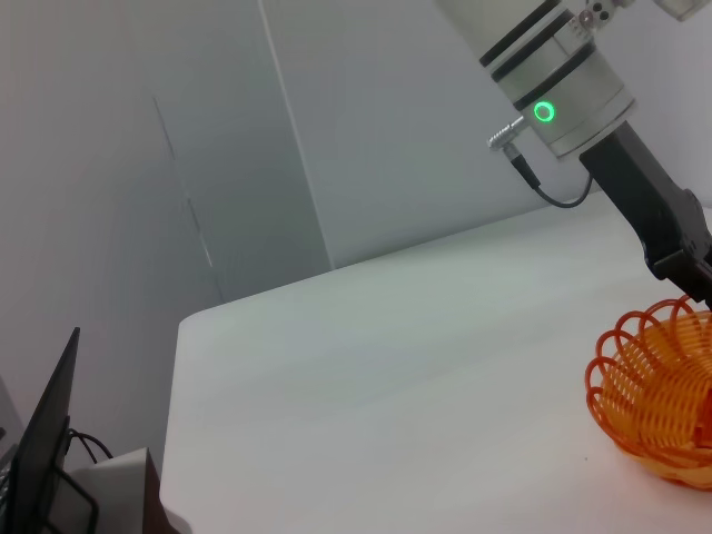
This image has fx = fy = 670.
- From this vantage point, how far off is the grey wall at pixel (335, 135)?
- 83.2 cm
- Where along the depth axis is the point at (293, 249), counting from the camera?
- 120.4 cm
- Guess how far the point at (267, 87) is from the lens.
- 111.3 cm
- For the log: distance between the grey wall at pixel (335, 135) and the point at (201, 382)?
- 35.9 cm
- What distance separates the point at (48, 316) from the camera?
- 117.2 cm
